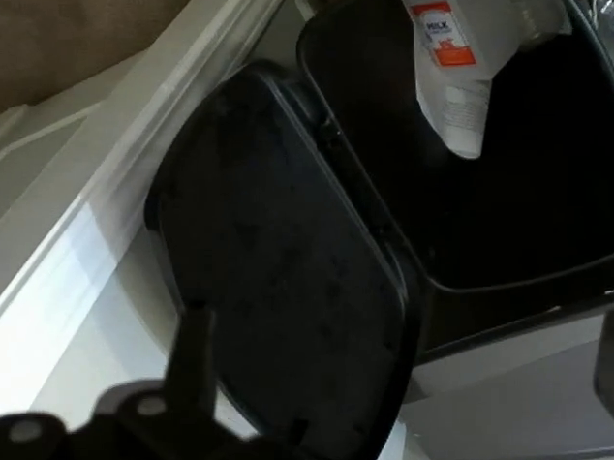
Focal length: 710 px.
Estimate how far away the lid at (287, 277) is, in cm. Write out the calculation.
Actual size ≈ 40.4 cm
Endpoints: (193, 114), (383, 444)
Size in pixels = √((383 - 193)² + (444 - 114)²) = 381 px
Depth = focal length · actual size / size in pixels = 710 · 40.4 / 381 = 75.3 cm
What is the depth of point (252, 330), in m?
0.69
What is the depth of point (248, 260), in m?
0.70
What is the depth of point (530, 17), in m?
1.05
